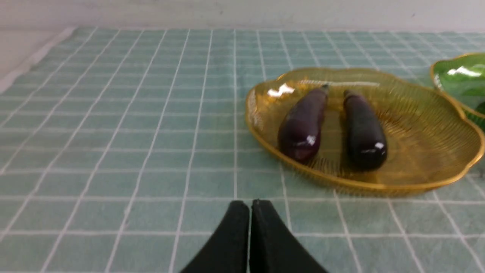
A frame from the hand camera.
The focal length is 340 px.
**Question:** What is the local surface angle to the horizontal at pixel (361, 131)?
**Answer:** 20°

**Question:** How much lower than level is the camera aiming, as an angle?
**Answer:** 35°

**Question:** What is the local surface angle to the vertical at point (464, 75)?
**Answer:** 34°

